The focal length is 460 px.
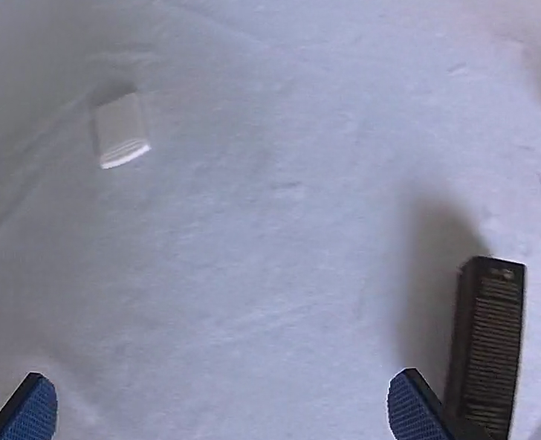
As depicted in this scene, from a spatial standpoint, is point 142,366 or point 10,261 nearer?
point 142,366

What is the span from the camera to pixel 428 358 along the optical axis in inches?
7.20

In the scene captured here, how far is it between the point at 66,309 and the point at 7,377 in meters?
0.049

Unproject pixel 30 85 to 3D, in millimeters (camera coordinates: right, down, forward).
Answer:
(-164, -98, 279)

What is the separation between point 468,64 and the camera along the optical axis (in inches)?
9.84

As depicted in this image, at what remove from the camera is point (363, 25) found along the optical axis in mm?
269

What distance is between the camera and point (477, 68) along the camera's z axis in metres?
0.248

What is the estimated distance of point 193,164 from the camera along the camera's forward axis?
0.234m

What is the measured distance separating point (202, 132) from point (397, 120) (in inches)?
4.13

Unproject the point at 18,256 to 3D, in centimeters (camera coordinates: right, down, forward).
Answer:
(-13.6, 1.8, 22.2)

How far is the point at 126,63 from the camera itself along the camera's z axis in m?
0.274

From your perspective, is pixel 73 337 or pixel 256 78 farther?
pixel 256 78

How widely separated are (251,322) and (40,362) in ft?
0.351

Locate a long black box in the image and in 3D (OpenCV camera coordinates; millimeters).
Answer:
(488,348), at (86, 48, 159)

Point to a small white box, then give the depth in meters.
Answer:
(120, 128), 0.249 meters

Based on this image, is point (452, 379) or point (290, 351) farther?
point (290, 351)

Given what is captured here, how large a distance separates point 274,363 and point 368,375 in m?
0.041

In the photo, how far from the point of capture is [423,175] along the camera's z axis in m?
0.220

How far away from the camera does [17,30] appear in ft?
1.029

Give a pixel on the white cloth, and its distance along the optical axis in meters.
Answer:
(274, 232), 0.214 meters
